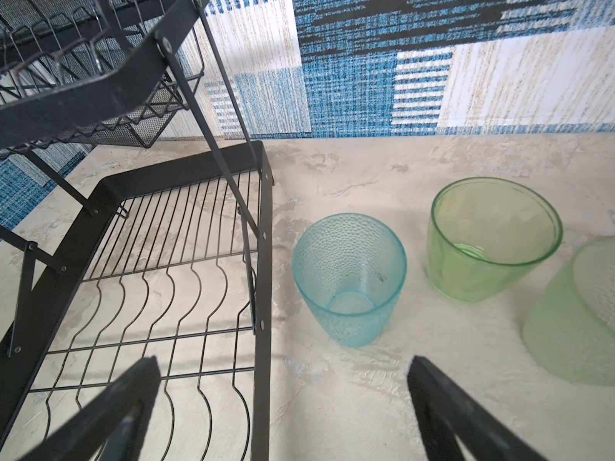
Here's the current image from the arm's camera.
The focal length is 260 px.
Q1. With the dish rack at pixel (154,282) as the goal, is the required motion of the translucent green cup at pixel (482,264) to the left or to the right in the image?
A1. left

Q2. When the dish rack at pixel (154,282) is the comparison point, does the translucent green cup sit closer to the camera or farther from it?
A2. closer

